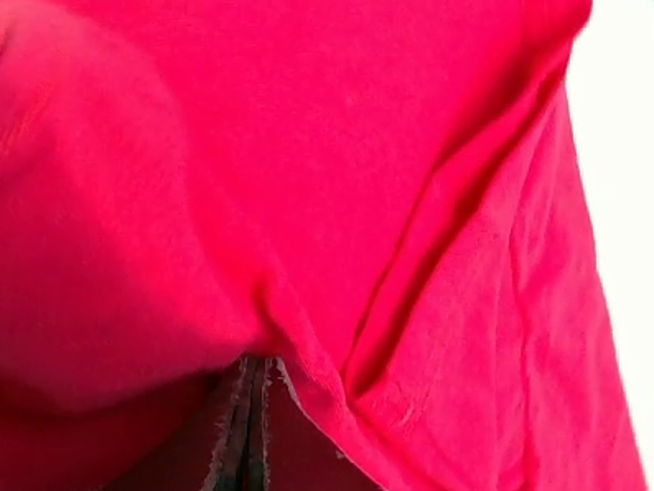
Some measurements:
In camera coordinates, the surface at x=61, y=322 has a depth of 10.8 centimetres.
Relative to the camera, the surface at x=121, y=317 sits at a depth of 11.4 centimetres.
The surface at x=602, y=332 lies at roughly 28.8 centimetres from the camera.
The 3D distance between the surface at x=79, y=361 and the surface at x=471, y=266 comes to 12.8 centimetres.
Of the surface at x=471, y=266 and the surface at x=140, y=249, the one nearer the lens is the surface at x=140, y=249.
